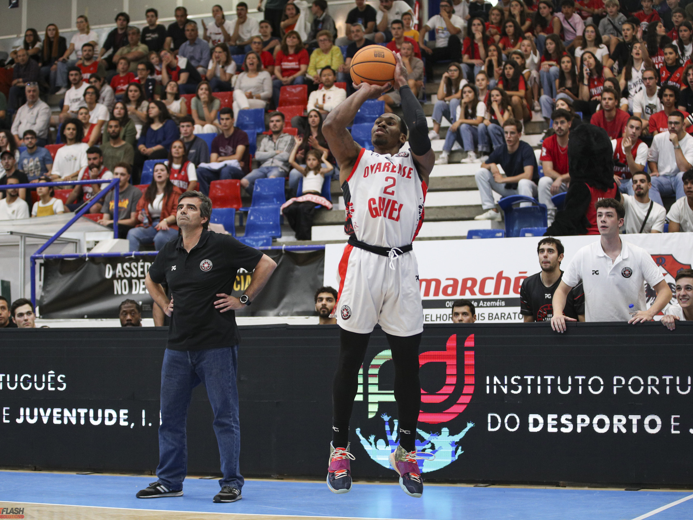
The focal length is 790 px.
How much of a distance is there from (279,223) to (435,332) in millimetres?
6160

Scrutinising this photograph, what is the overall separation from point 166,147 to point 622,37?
8822 millimetres

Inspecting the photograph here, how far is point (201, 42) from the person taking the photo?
17.9 metres

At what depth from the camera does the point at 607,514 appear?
511cm

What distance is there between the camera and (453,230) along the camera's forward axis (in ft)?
39.0

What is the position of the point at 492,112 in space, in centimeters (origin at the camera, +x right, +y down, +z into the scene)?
(250, -253, 1349)

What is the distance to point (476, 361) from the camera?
680 centimetres

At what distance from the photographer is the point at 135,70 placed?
18267 mm

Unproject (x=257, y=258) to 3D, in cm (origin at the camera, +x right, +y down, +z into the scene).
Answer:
(-70, -1, 616)

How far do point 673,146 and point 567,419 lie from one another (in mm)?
6244

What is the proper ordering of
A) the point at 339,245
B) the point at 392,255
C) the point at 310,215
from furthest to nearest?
1. the point at 310,215
2. the point at 339,245
3. the point at 392,255

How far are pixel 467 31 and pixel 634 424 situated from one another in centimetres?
1113

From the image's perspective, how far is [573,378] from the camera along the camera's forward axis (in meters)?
6.56

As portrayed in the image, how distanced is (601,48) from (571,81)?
1.28 m

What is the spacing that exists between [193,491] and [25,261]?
7.02 m

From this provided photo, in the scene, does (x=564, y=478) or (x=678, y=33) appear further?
(x=678, y=33)

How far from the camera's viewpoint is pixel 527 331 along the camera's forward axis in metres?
6.70

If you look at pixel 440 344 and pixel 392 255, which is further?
pixel 440 344

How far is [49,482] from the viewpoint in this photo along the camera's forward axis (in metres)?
6.90

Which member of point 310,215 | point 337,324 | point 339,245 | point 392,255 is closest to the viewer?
point 392,255

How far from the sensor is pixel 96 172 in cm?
1448

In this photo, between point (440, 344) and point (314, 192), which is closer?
point (440, 344)

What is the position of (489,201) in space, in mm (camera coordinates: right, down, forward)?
(2123, -867, 11689)
